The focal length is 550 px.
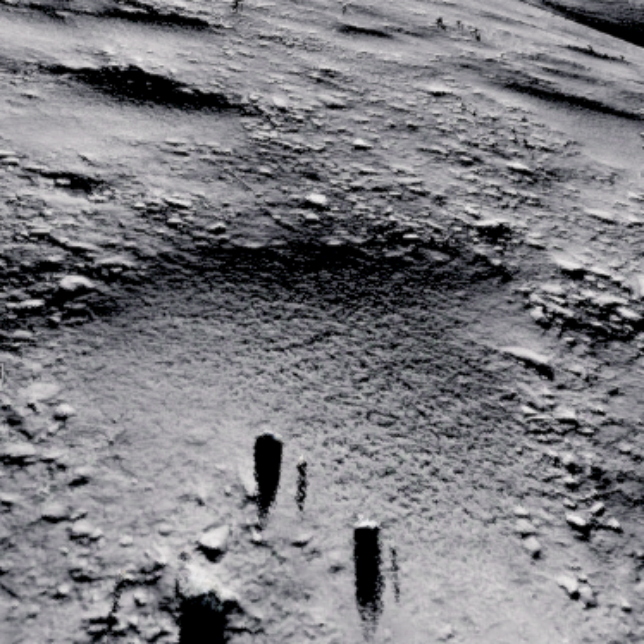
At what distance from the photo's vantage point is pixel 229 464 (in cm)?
85

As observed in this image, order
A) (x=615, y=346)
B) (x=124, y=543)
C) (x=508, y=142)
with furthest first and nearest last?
(x=508, y=142), (x=615, y=346), (x=124, y=543)

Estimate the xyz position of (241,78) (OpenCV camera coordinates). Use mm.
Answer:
(-334, -1021, 2222)

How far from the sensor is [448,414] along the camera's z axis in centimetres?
102

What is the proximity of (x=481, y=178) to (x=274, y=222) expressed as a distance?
888mm

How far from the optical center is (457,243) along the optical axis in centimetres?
151

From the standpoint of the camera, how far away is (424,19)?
4.17 metres

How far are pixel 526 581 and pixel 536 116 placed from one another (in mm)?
2448

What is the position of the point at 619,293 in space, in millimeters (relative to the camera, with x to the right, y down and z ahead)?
(794, -81, 1479)

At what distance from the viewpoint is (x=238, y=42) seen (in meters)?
2.64

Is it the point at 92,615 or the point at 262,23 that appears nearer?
the point at 92,615

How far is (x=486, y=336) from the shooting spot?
1216mm

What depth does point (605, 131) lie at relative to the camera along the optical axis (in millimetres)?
2699

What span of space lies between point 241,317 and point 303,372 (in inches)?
7.1

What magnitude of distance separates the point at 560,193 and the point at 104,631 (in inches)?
74.0

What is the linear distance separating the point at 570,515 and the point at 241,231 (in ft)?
2.96

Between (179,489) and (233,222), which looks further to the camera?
(233,222)

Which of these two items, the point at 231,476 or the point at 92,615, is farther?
the point at 231,476

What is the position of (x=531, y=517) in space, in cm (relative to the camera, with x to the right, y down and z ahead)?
(33, 30, 89)

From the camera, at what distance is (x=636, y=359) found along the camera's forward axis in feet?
4.16

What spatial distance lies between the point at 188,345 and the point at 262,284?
247mm

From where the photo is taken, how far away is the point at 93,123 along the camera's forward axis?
64.0 inches

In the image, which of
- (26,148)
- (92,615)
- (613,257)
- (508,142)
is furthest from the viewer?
(508,142)
